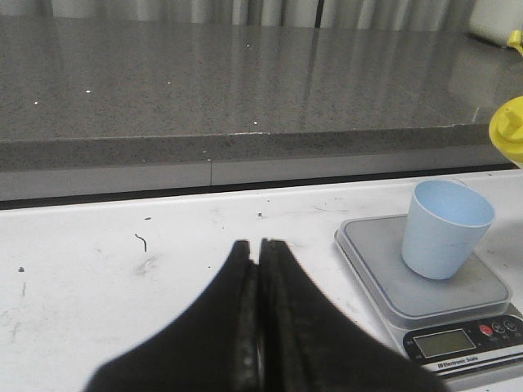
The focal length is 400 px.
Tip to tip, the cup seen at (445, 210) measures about 0.10 m.
